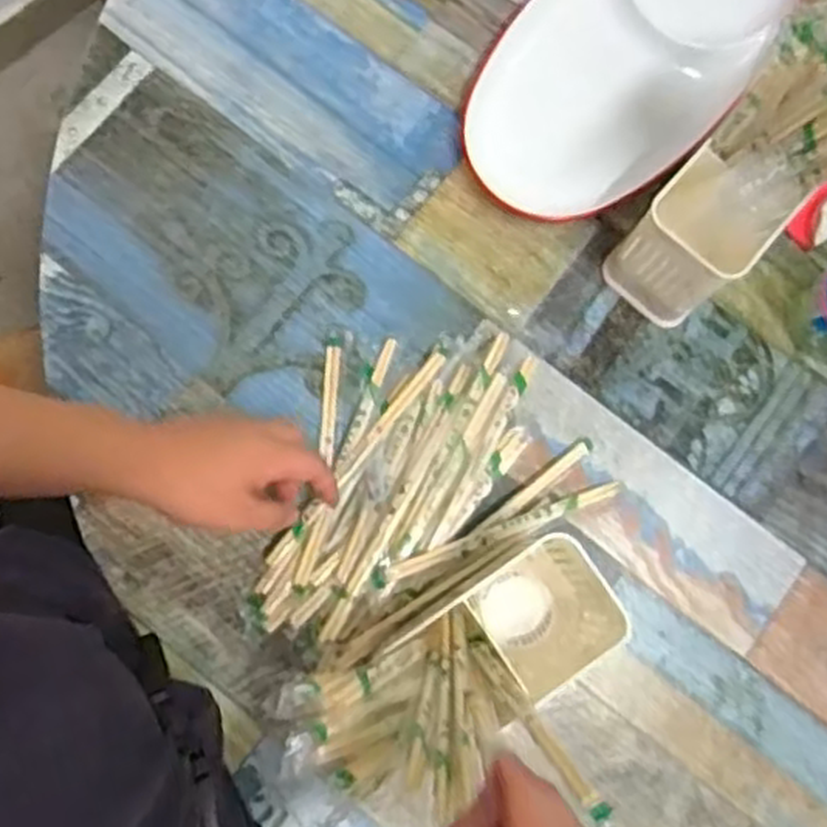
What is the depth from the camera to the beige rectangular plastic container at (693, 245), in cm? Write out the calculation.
Opposite edges: (780, 157), (645, 317)
Physical size across the line of sight ≈ 14.9 cm
Size in the image = √((780 - 645)² + (317 - 157)²) = 209 px
Focal length ≈ 880 px
Depth = focal length · physical size / size in the image = 880 · 14.9 / 209 = 62.7 cm
